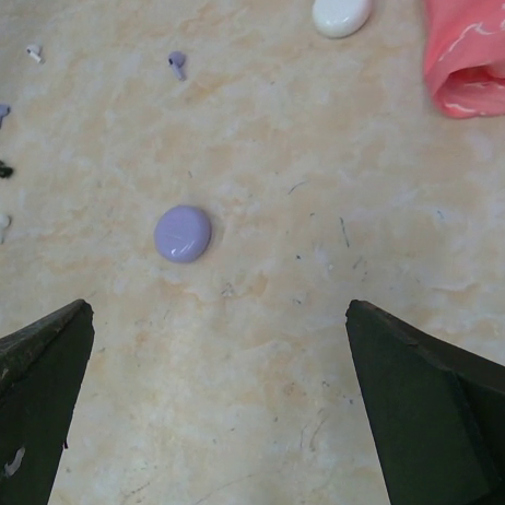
- Suppose the robot is aiming for the pale purple earbud at 176,58 but is positioned above the white earbud at 1,224 by mistake. To fix this, should it move left or right?
= right
- If the gripper moved a little to the right in this view, would it get closer to the white earbud at 1,224?
= no
